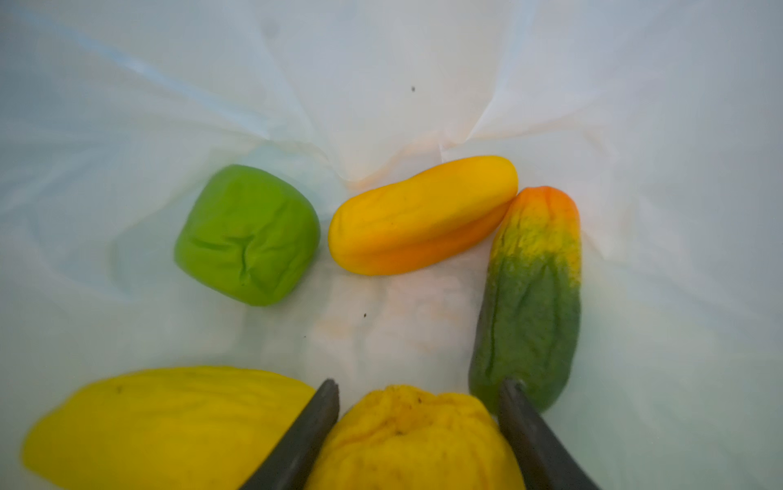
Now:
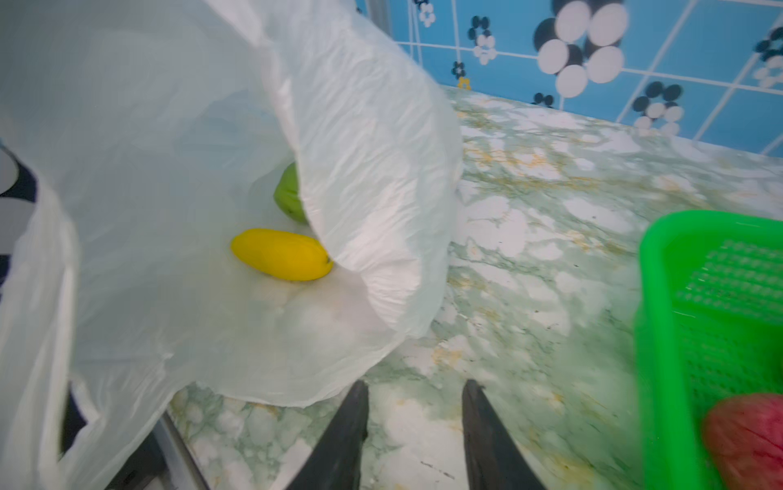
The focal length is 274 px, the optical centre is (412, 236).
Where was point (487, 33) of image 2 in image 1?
out of view
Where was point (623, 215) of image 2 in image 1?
out of view
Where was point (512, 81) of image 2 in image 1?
out of view
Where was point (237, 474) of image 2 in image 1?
out of view
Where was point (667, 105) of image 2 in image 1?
out of view
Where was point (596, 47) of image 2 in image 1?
out of view
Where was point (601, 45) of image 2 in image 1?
out of view
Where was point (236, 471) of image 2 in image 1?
out of view
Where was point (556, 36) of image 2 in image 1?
out of view
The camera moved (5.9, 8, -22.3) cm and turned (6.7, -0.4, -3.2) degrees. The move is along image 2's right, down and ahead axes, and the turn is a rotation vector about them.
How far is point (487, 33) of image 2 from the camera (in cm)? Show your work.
Same point in image 1: out of view, so can't triangulate
Estimated depth ≈ 57.4 cm
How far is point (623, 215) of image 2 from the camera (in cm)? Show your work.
Same point in image 1: out of view, so can't triangulate
Estimated depth ≈ 36.0 cm
